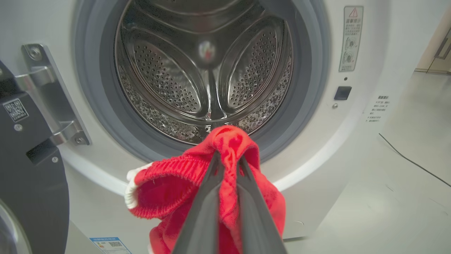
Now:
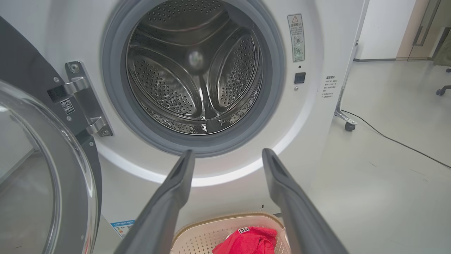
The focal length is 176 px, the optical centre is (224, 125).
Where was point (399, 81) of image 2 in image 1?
[418, 95]
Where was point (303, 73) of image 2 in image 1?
[349, 88]
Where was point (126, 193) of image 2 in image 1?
[106, 209]
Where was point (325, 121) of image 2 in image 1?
[361, 149]
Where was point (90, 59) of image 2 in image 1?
[58, 42]
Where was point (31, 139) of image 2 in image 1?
out of view
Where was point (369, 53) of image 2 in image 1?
hidden
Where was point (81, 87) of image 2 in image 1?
[44, 81]
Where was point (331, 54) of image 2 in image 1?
[392, 67]
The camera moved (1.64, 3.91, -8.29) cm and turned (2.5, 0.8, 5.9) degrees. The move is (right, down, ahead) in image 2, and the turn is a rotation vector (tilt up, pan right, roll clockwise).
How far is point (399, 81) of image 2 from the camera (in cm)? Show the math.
Match in image 1: (418, 95)
Lens distortion: too large to triangulate
Depth ≈ 178.1 cm
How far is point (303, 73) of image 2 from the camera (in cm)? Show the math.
Match in image 1: (349, 88)
Lens distortion: small
Without the rotation = (349, 88) rotated by (-2.5, -0.8, -5.9) degrees = (340, 84)
Parallax in x = 340 − 303 = 37 px
Pixels from centre = 340 − 224 = 116 px
Depth = (focal length × move right − pixels from centre × move ahead) ÷ parallax = (176 × 1.64 − 116 × (-8.29)) ÷ 37 = (288.64 − (-961.64)) ÷ 37 = 1250.28 ÷ 37 = 33.8 cm
